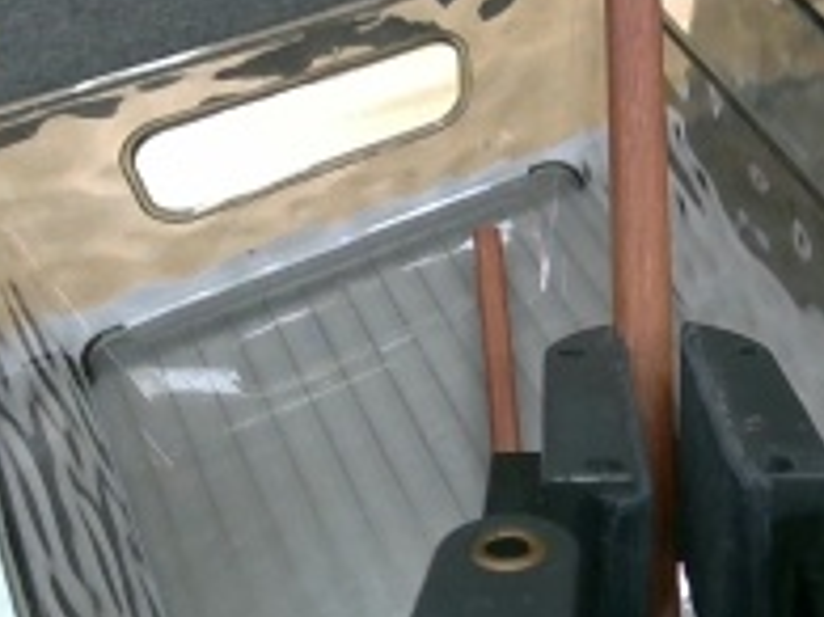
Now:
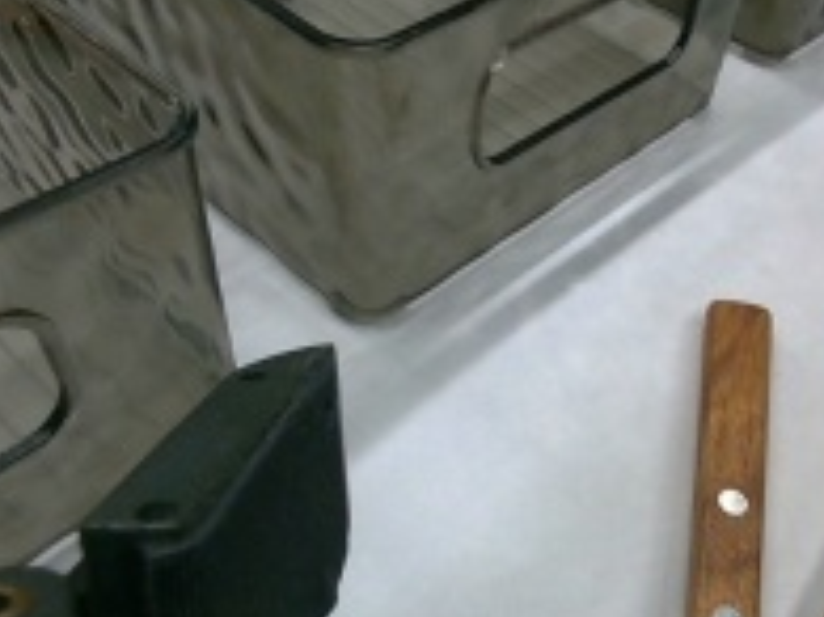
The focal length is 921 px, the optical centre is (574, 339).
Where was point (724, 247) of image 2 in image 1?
out of view
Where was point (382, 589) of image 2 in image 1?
out of view
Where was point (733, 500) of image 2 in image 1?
out of view
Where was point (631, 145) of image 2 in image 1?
out of view
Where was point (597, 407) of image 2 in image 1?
out of view
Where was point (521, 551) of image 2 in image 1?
out of view
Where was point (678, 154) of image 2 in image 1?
out of view
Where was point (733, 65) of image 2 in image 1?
out of view
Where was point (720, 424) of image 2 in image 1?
out of view
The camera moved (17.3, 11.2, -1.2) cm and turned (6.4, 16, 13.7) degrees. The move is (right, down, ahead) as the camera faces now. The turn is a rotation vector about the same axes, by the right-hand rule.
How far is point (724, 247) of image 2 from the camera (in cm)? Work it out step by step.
In image 1: out of view, so can't triangulate
Depth ≈ 25.7 cm
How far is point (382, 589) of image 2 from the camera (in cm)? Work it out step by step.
In image 1: out of view, so can't triangulate
Depth ≈ 17.8 cm
